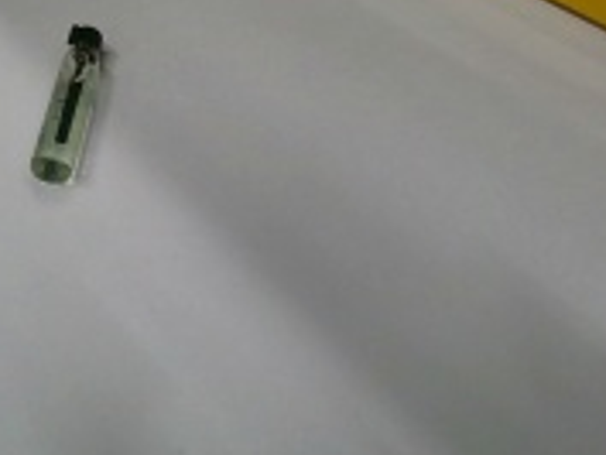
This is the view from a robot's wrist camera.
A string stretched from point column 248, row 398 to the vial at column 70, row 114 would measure 3.5in.
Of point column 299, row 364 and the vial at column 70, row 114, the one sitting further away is the vial at column 70, row 114.
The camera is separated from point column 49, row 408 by 5.7in.
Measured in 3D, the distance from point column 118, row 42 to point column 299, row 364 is 4.5in.
